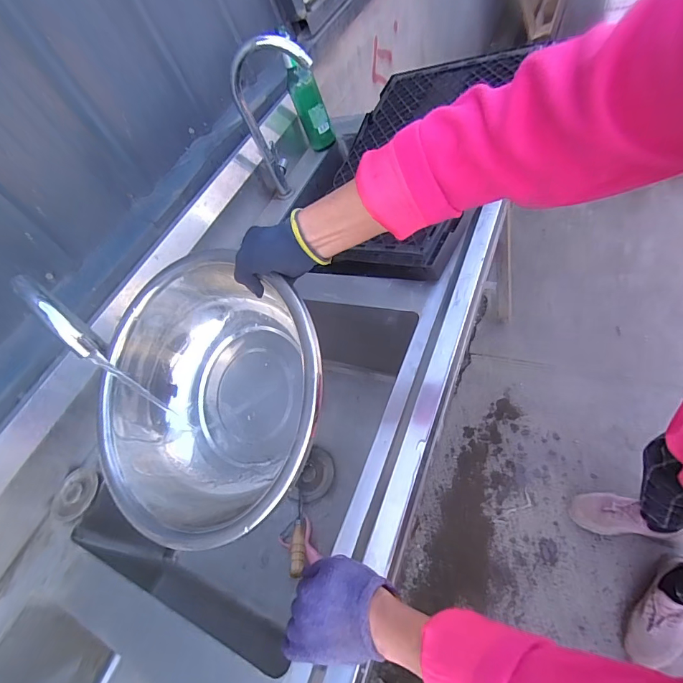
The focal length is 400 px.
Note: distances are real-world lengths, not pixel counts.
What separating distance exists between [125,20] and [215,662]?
1032 millimetres

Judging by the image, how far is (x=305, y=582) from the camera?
0.45m

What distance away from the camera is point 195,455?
59.9 centimetres

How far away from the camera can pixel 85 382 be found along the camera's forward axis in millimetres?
671

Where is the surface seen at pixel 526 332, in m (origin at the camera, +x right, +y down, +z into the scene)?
(0.660, -0.032, 1.442)

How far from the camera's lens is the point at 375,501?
0.51 metres

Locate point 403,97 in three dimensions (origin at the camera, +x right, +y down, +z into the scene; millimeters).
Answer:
(147, -580, 958)

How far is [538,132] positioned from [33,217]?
0.76 metres

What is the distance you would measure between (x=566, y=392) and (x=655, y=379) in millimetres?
235

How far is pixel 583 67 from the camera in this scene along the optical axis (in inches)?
9.29

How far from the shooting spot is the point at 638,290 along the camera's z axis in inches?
54.58

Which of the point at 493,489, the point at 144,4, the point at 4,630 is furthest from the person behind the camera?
the point at 493,489

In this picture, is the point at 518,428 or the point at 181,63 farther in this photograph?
the point at 518,428

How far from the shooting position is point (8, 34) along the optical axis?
0.60 m

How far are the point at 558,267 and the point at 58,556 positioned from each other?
1.63 m

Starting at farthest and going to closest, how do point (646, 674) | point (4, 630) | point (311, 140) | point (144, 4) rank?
point (311, 140) → point (144, 4) → point (4, 630) → point (646, 674)

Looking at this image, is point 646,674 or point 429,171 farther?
point 429,171

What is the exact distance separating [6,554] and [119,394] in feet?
1.11

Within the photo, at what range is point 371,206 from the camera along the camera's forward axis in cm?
39.0

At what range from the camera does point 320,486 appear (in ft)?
2.58

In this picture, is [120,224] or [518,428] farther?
[518,428]

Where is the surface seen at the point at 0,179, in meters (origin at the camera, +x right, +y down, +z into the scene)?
(-0.525, -0.250, 0.621)

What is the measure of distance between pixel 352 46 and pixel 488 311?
38.60 inches
